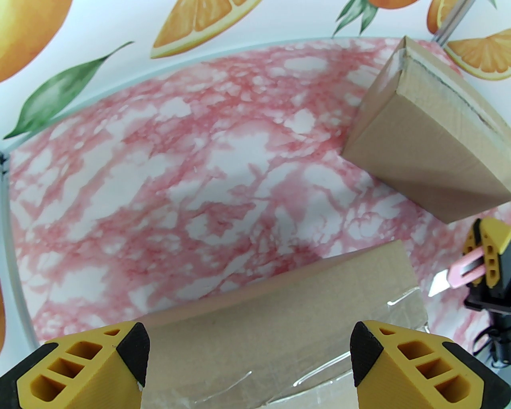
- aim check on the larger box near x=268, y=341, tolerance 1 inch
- no
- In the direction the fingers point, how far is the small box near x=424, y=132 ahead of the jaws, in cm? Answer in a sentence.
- The gripper's remaining advance to be level with the small box near x=424, y=132 is 17.3 centimeters.
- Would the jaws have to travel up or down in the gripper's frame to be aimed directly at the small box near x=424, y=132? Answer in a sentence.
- To aim directly at the small box near x=424, y=132, the end effector must shift, in its own frame, up.
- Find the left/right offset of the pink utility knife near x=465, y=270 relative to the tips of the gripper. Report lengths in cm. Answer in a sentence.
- The sideways correction needed to align the end effector with the pink utility knife near x=465, y=270 is 20.0 centimeters to the right.
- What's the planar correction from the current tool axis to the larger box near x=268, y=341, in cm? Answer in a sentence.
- The alignment correction needed for the larger box near x=268, y=341 in the end effector's frame is 1.8 centimeters to the right and 5.2 centimeters down.
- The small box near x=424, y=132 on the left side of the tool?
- no
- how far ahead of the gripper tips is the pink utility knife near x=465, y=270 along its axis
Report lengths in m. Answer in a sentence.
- Looking down the gripper's axis, the fingertips are behind the pink utility knife near x=465, y=270 by 0.056 meters.
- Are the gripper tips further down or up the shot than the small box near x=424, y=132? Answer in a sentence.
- In the shot, the gripper tips appear further down.
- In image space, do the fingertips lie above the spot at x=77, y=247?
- No.
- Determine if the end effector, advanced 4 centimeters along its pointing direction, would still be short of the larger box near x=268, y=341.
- no
